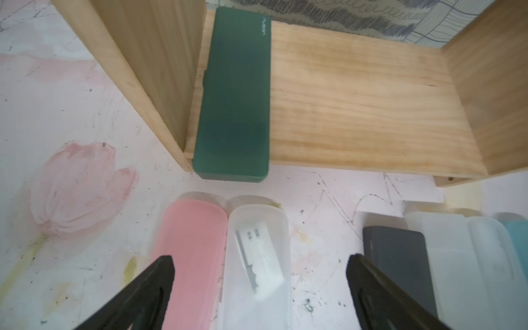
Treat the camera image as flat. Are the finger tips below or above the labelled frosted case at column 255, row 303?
Above
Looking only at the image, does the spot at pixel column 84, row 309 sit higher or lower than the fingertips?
Lower
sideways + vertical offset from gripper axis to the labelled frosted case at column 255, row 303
Left: 0.2 inches and down: 5.6 inches
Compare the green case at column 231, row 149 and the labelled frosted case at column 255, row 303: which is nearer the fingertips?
The green case
